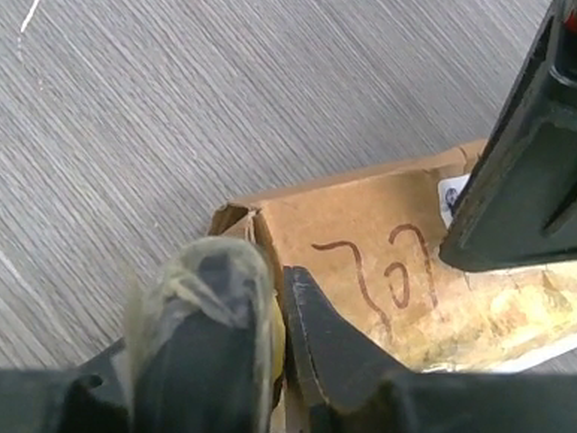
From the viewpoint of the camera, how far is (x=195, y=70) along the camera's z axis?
26.5 centimetres

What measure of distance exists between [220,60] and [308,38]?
0.167 ft

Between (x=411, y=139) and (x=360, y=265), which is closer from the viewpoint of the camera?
(x=360, y=265)

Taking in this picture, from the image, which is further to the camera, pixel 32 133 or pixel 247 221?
pixel 32 133

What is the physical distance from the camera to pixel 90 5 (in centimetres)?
25.4

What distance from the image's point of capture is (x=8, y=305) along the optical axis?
20.8cm

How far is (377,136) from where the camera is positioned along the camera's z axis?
0.29 meters

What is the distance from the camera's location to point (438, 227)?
204 mm

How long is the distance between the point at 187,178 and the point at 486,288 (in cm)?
12.6

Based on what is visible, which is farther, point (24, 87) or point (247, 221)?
point (24, 87)

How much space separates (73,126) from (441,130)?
7.24 inches

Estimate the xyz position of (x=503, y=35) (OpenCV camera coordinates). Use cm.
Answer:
(12.7, -10.8, 35.0)

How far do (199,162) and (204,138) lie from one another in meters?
0.01

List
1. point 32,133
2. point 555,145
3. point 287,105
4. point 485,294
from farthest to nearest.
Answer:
1. point 287,105
2. point 32,133
3. point 485,294
4. point 555,145

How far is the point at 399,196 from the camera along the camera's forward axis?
0.658 ft

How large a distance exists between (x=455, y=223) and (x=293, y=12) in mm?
159

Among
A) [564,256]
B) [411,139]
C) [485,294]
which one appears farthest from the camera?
[411,139]

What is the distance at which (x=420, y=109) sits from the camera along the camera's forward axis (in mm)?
309

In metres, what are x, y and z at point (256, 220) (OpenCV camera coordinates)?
(-0.010, 0.001, 0.181)

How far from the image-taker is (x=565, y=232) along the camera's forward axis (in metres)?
0.17

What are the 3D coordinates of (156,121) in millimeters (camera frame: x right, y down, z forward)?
(-57, -41, 250)

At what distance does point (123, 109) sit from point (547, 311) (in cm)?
18.5

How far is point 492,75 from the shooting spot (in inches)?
13.25
